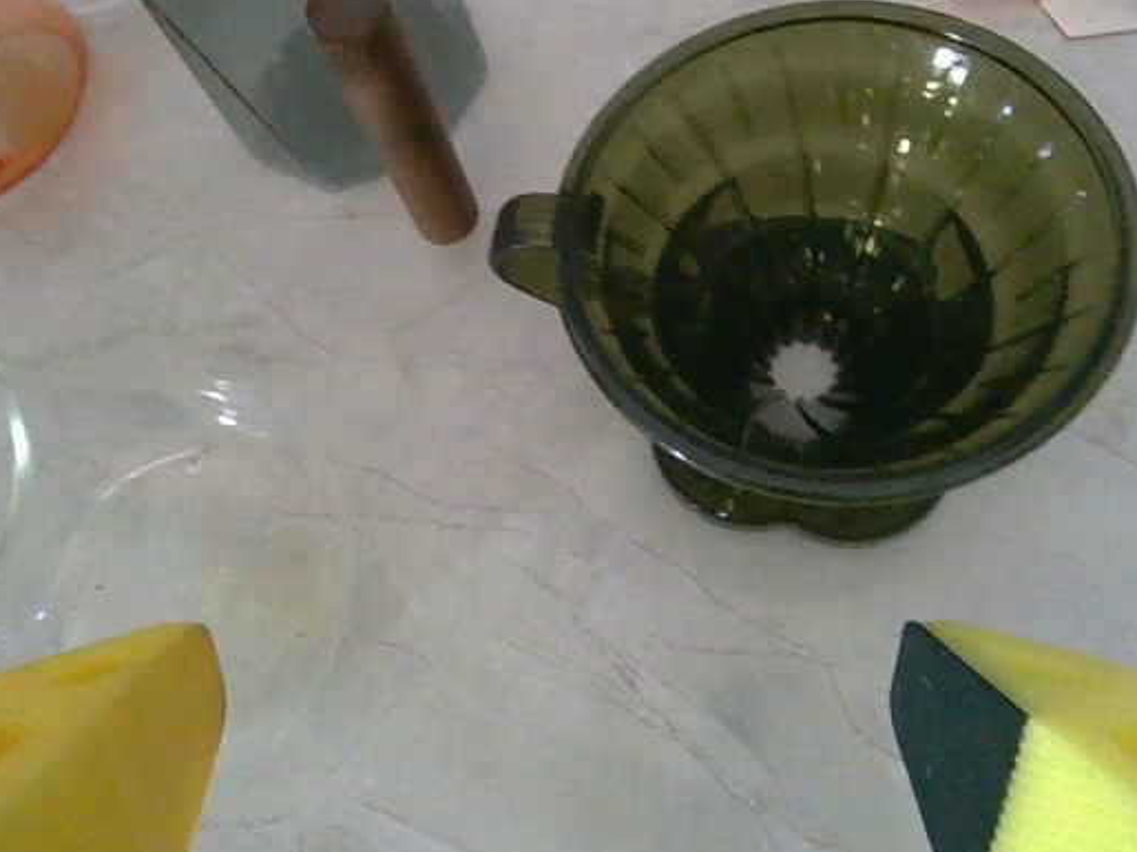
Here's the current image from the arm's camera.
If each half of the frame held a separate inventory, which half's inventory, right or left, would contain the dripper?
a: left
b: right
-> b: right
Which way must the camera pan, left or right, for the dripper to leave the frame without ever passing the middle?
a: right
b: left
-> b: left
